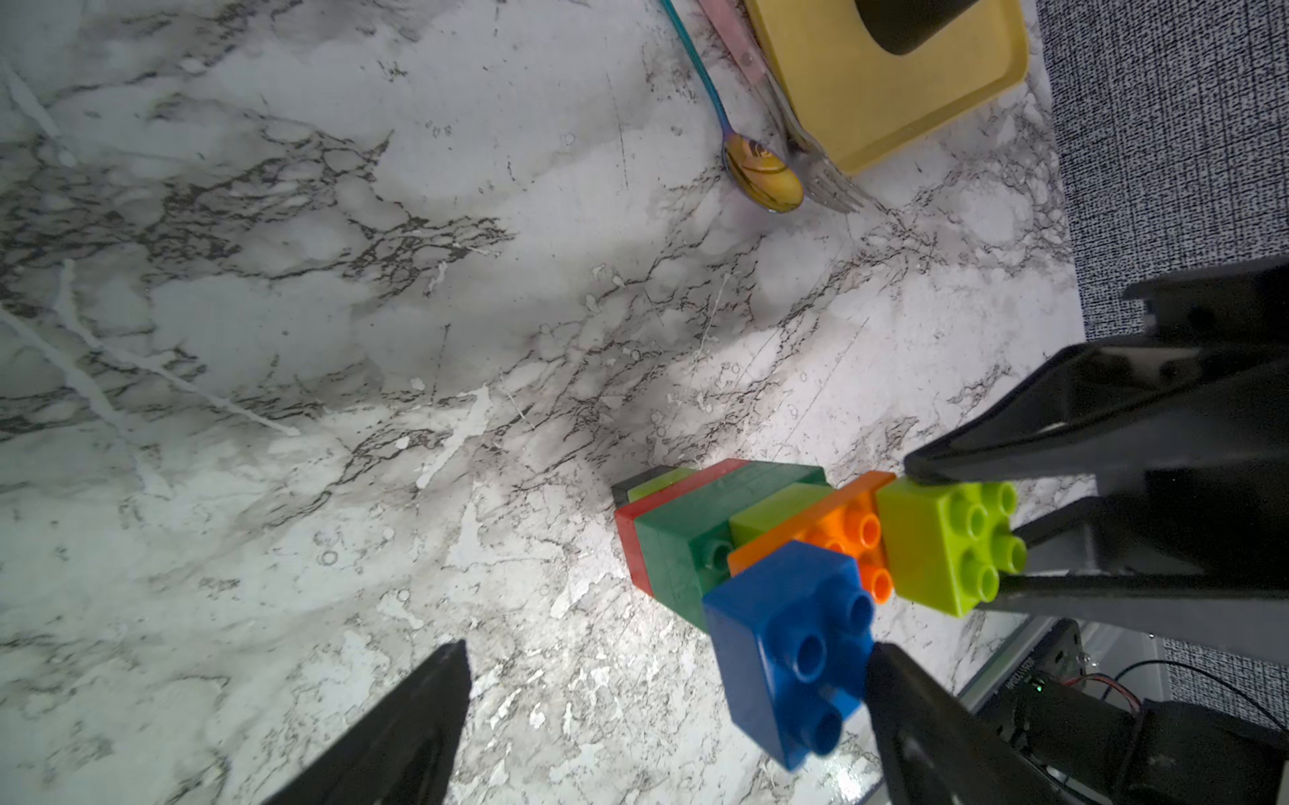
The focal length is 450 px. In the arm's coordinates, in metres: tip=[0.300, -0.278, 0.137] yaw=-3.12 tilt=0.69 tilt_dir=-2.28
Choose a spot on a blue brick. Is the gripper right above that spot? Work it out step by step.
Blue brick: at (789, 616)
Spot straight below the gripper: (528, 537)
Gap right in the picture ~ 0.016 m
Gap up in the picture ~ 0.014 m (measured in the arm's xy plane; from this camera angle, the point appears below the landing spot)
Picture right, in the arm's axes = (cos(yaw), sin(yaw)) = (cos(-3.12), sin(-3.12)) = (-1.000, -0.022)
Picture up, in the arm's axes = (-sin(yaw), cos(yaw)) = (0.022, -1.000)
Move = gap right * picture right + gap up * picture up = 0.016 * (-1.000, -0.022) + 0.014 * (0.022, -1.000) = (-0.016, -0.014) m
New position = tip + move = (0.300, -0.278) + (-0.016, -0.014) = (0.284, -0.292) m
Distance to move = sqrt((-0.016)**2 + (-0.014)**2) = 0.021 m
Lined up (within 0.02 m)? 0.021 >= 0.02, so no
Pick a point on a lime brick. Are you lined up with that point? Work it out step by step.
Lime brick: at (946, 526)
Spot straight below the gripper: (528, 537)
Gap right in the picture ~ 0.074 m
Gap up in the picture ~ 0.023 m
Picture right, in the arm's axes = (cos(yaw), sin(yaw)) = (cos(-3.12), sin(-3.12)) = (-1.000, -0.022)
Picture up, in the arm's axes = (-sin(yaw), cos(yaw)) = (0.022, -1.000)
Move = gap right * picture right + gap up * picture up = 0.074 * (-1.000, -0.022) + 0.023 * (0.022, -1.000) = (-0.073, -0.025) m
New position = tip + move = (0.300, -0.278) + (-0.073, -0.025) = (0.227, -0.303) m
Distance to move = sqrt((-0.073)**2 + (-0.025)**2) = 0.077 m
Lined up (within 0.02 m)? 0.077 >= 0.02, so no
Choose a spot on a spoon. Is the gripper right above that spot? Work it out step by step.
Spoon: at (762, 174)
Spot straight below the gripper: (528, 537)
Gap right in the picture ~ 0.123 m
Gap up in the picture ~ 0.176 m
Picture right, in the arm's axes = (cos(yaw), sin(yaw)) = (cos(-3.12), sin(-3.12)) = (-1.000, -0.022)
Picture up, in the arm's axes = (-sin(yaw), cos(yaw)) = (0.022, -1.000)
Move = gap right * picture right + gap up * picture up = 0.123 * (-1.000, -0.022) + 0.176 * (0.022, -1.000) = (-0.119, -0.179) m
New position = tip + move = (0.300, -0.278) + (-0.119, -0.179) = (0.181, -0.457) m
Distance to move = sqrt((-0.119)**2 + (-0.179)**2) = 0.215 m
Lined up (within 0.02 m)? 0.215 >= 0.02, so no
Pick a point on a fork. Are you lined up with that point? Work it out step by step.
Fork: at (830, 188)
Spot straight below the gripper: (528, 537)
Gap right in the picture ~ 0.182 m
Gap up in the picture ~ 0.185 m
Picture right, in the arm's axes = (cos(yaw), sin(yaw)) = (cos(-3.12), sin(-3.12)) = (-1.000, -0.022)
Picture up, in the arm's axes = (-sin(yaw), cos(yaw)) = (0.022, -1.000)
Move = gap right * picture right + gap up * picture up = 0.182 * (-1.000, -0.022) + 0.185 * (0.022, -1.000) = (-0.178, -0.189) m
New position = tip + move = (0.300, -0.278) + (-0.178, -0.189) = (0.122, -0.467) m
Distance to move = sqrt((-0.178)**2 + (-0.189)**2) = 0.260 m
Lined up (within 0.02 m)? 0.260 >= 0.02, so no
